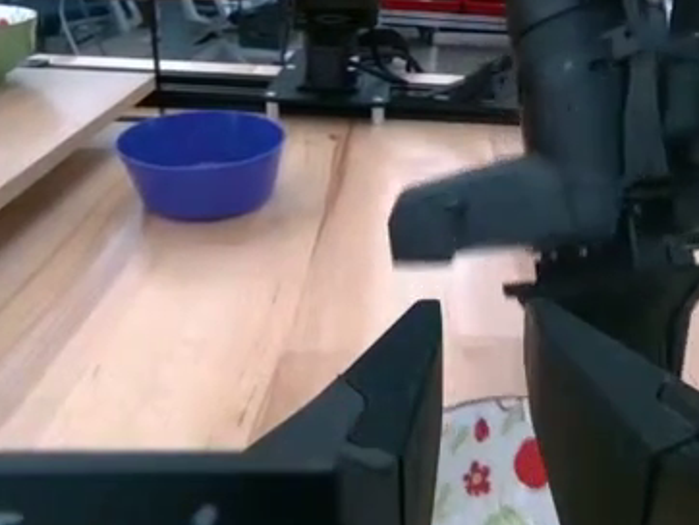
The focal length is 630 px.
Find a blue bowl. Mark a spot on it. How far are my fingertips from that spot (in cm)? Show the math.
Where the fingertips would meet: at (488, 335), depth ≈ 11.0 cm
Blue bowl: at (217, 188), depth ≈ 42.9 cm
Forward = object depth − fingertip depth = 42.9 − 11.0 = 31.9 cm
Right of the fingertips ≈ -15.6 cm
Down from the fingertips ≈ -4.5 cm
Straight-line distance = √(forward² + right² + down²) = √(31.9² + (-15.6)² + (-4.5)²) = 35.8 cm
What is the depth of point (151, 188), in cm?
42.7
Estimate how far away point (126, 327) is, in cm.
33.8
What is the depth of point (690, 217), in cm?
19.9
